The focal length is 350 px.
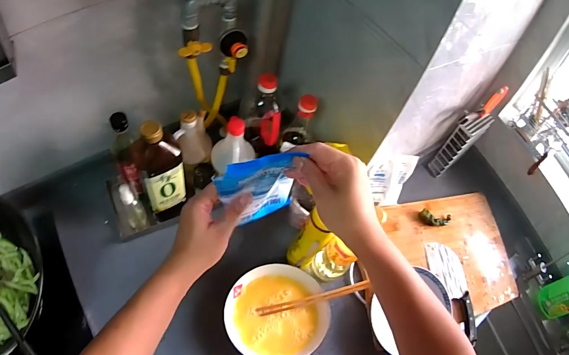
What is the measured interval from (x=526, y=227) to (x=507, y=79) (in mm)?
449

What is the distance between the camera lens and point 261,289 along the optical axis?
0.663 m

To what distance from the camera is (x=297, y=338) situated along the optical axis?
2.075ft

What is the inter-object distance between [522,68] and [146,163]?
96.6 centimetres

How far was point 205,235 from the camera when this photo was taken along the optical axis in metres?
0.389

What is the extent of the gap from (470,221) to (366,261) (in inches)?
26.28

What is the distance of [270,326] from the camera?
0.635 meters

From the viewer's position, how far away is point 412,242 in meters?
0.787

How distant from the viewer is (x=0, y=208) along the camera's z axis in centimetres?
52.2

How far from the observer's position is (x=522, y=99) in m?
0.849

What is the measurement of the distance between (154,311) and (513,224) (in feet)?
3.352

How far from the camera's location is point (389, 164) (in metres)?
0.759

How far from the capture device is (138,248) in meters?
0.718

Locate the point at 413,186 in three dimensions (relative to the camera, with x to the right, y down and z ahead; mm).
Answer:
(367, 25, 939)

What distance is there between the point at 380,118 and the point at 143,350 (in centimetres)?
53.6

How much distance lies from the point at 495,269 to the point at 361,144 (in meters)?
0.541

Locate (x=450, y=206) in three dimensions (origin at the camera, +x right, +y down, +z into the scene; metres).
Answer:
(0.450, 0.076, 0.858)

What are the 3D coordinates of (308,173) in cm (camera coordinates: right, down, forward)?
(2.7, -0.5, 39.0)
